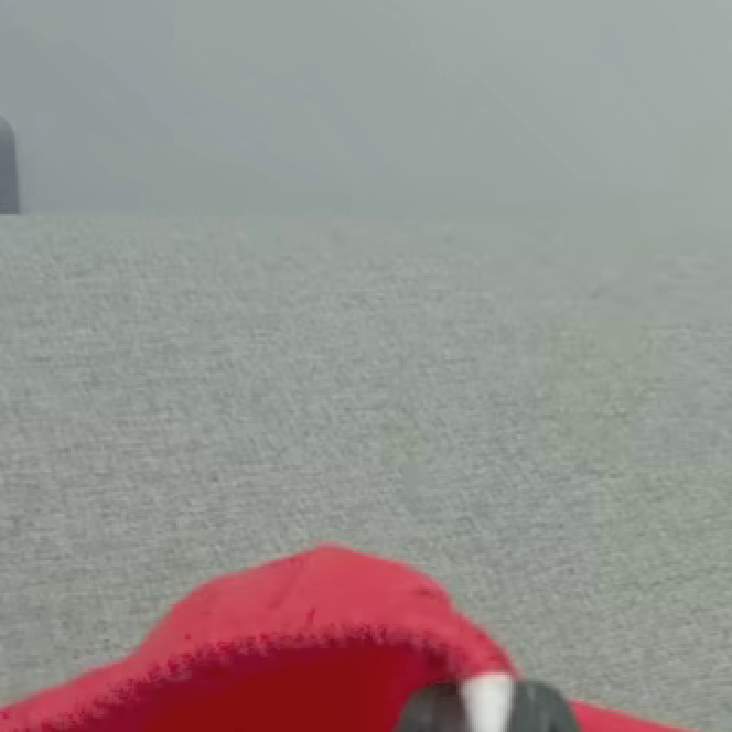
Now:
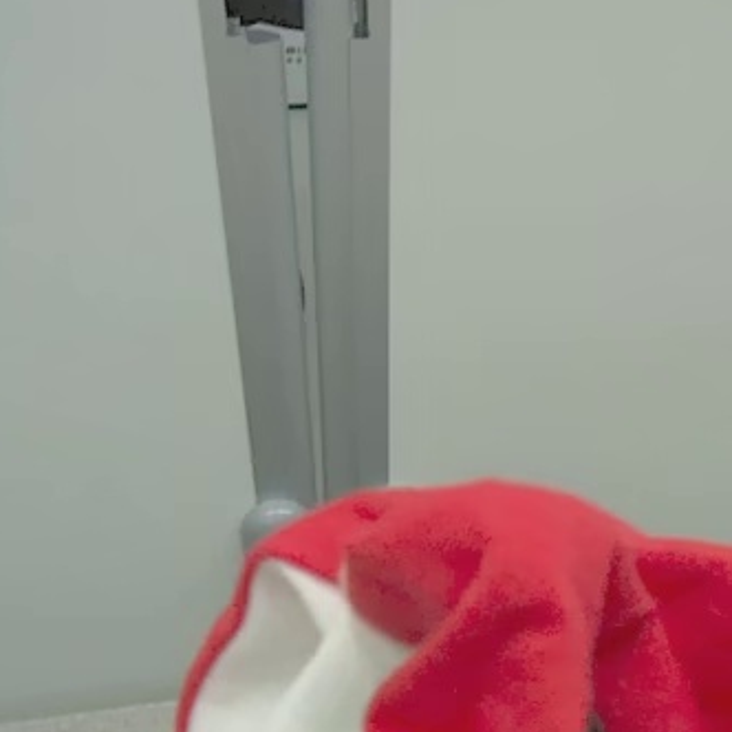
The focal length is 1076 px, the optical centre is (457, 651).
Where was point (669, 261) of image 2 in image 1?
out of view
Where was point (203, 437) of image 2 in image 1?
out of view
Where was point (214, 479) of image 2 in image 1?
out of view
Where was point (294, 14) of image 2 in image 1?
out of view
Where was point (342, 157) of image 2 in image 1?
out of view
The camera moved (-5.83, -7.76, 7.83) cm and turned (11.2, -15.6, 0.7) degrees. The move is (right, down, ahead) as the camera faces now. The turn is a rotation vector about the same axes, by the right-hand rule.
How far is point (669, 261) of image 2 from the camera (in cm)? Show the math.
In image 1: out of view, so can't triangulate
Depth ≈ 55.5 cm
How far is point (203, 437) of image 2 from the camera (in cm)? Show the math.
In image 1: out of view, so can't triangulate
Depth ≈ 55.7 cm
